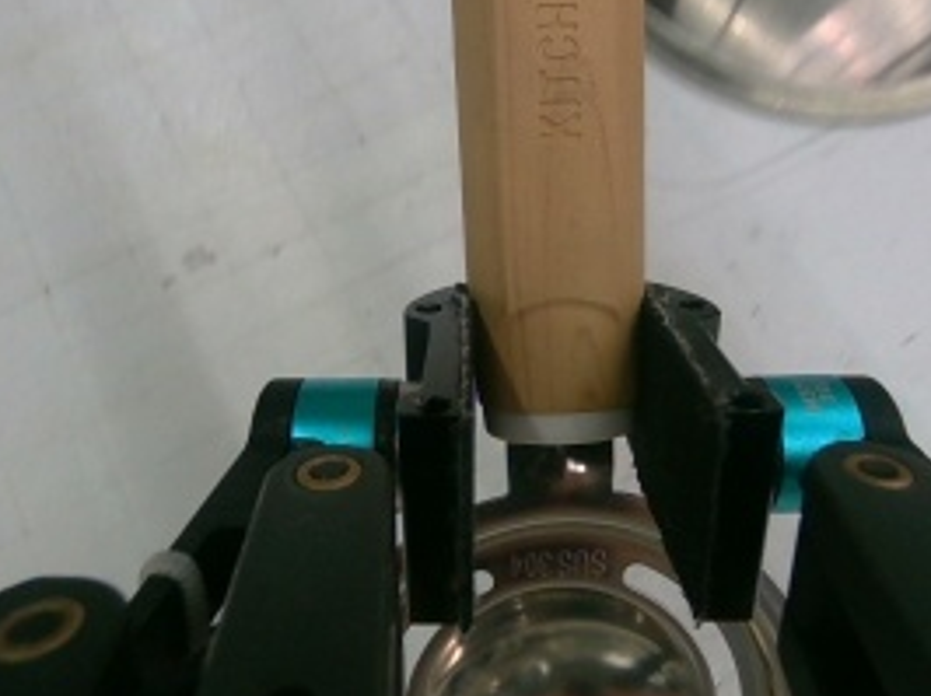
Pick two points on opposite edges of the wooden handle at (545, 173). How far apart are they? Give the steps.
Real size ≈ 2.3 cm
Edge pixels: (463, 173), (642, 173)
Apparent size = 642 − 463 = 179 px
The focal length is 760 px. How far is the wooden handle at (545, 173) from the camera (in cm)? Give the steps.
Depth = focal length × real size ÷ apparent size = 760 × 2.3 ÷ 179 = 9.8 cm
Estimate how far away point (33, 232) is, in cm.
20.9
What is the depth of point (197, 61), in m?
0.226
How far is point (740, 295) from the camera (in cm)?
19.8
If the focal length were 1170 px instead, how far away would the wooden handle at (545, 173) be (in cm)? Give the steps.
Depth = focal length × real size ÷ apparent size = 1170 × 2.3 ÷ 179 = 15.0 cm
